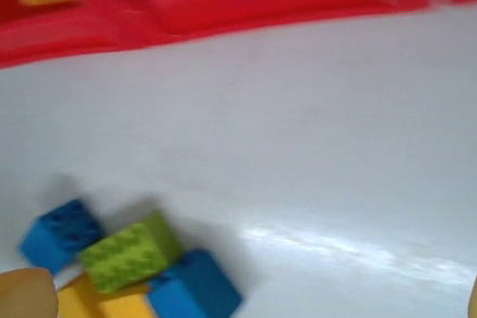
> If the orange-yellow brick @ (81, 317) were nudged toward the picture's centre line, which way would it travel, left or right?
right
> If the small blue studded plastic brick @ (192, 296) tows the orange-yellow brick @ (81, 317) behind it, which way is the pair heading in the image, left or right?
right
